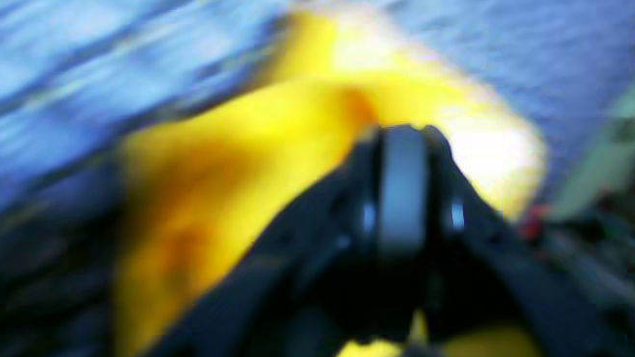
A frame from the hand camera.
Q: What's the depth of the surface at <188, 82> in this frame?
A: 167mm
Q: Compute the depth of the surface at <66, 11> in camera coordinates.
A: 134mm
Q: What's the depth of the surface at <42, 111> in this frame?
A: 143mm
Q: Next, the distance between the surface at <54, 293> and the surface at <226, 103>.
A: 84mm
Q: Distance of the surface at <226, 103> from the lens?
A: 169mm
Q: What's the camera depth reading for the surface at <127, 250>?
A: 191mm
